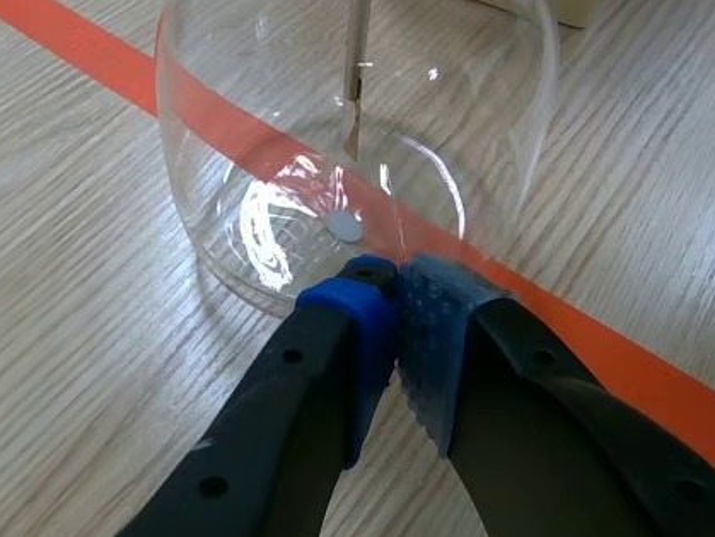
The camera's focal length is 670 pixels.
What's the camera's distance to the surface at (480, 215) (cm)? Return JSON.
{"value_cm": 20.7}
Say the depth of the surface at (260, 444). Give it in cm. Return JSON.
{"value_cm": 7.3}
farther from camera: the surface at (287, 265) or the surface at (135, 486)? Return JSON.
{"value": "surface at (287, 265)"}
Looking at this photo, what's the depth of the surface at (33, 96) (cm)? Return JSON.
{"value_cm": 22.6}
